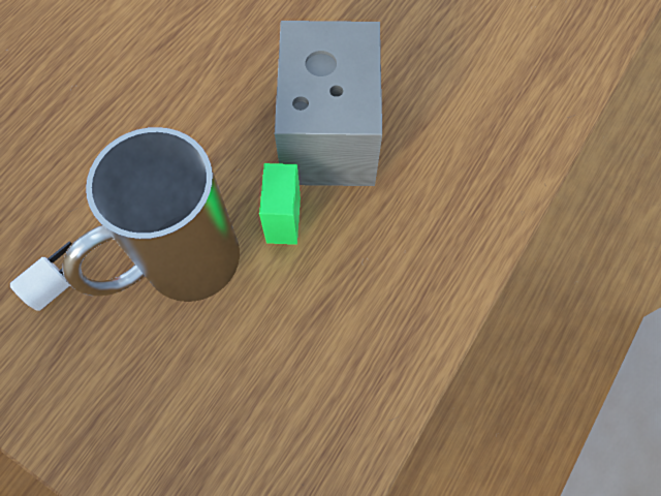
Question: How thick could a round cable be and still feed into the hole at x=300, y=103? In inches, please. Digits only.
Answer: 0.4

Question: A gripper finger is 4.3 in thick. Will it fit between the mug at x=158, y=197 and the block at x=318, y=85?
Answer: No

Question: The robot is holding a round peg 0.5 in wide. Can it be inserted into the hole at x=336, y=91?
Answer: No

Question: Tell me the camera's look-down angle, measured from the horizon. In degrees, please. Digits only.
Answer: 68

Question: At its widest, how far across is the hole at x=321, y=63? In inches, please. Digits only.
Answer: 0.9

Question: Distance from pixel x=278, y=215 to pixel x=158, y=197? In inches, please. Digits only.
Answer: 3.3

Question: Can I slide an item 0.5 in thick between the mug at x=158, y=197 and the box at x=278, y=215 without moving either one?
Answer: Yes

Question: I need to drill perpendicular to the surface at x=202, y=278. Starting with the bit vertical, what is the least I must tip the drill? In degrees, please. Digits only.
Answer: 90

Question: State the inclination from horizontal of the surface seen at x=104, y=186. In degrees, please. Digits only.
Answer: 90

